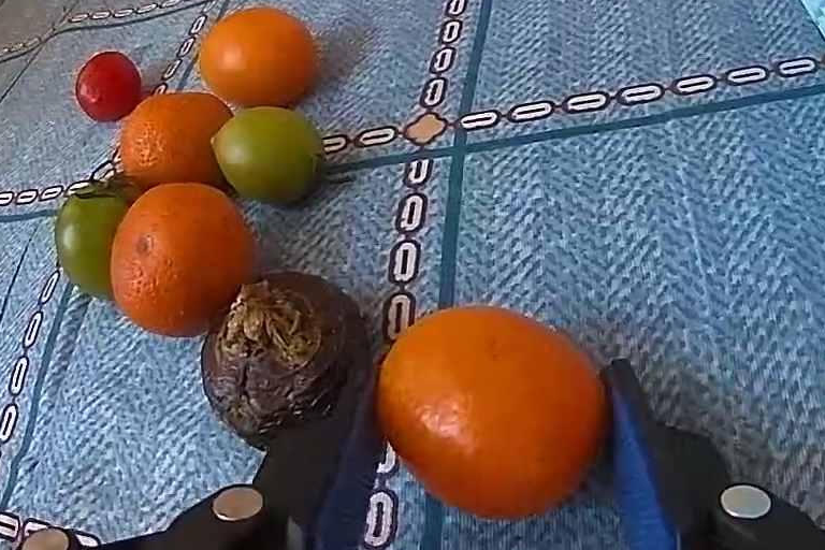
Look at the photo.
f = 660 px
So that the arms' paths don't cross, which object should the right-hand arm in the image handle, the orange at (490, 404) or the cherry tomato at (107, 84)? the orange
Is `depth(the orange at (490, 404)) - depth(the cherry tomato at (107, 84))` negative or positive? negative
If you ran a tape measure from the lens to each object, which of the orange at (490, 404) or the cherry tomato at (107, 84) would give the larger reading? the cherry tomato
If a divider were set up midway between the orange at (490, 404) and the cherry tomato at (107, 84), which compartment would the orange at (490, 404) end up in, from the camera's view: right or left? right
